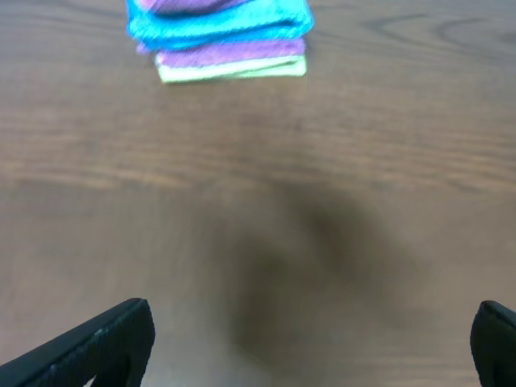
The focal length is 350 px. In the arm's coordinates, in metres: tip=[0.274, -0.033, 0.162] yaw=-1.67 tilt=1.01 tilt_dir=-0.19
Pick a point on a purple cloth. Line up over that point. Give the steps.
Purple cloth: pixel (224, 53)
Spot straight below the gripper: (271, 369)
Offset right in the picture ≈ -0.066 m
Offset up in the picture ≈ 0.276 m
Picture right, in the arm's axes = (cos(yaw), sin(yaw)) = (cos(-1.67), sin(-1.67)) = (-0.099, -0.995)
Picture up, in the arm's axes = (-sin(yaw), cos(yaw)) = (0.995, -0.099)
Move = offset right × picture right + offset up × picture up = -0.066 × (-0.099, -0.995) + 0.276 × (0.995, -0.099) = (0.281, 0.038) m
Target = tip + move = (0.274, -0.033) + (0.281, 0.038) = (0.555, 0.005) m
Distance to move = √(0.281² + 0.038²) = 0.284 m
Lined up to begin with (within 0.02 m)? 0.284 ≥ 0.02, so no
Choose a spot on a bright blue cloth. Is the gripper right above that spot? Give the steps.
Bright blue cloth: pixel (264, 19)
Spot straight below the gripper: (271, 369)
Offset right in the picture ≈ -0.028 m
Offset up in the picture ≈ 0.277 m
Picture right, in the arm's axes = (cos(yaw), sin(yaw)) = (cos(-1.67), sin(-1.67)) = (-0.099, -0.995)
Picture up, in the arm's axes = (-sin(yaw), cos(yaw)) = (0.995, -0.099)
Move = offset right × picture right + offset up × picture up = -0.028 × (-0.099, -0.995) + 0.277 × (0.995, -0.099) = (0.278, 0.000) m
Target = tip + move = (0.274, -0.033) + (0.278, 0.000) = (0.552, -0.033) m
Distance to move = √(0.278² + 0.000²) = 0.278 m
Lined up (within 0.02 m)? 0.278 ≥ 0.02, so no
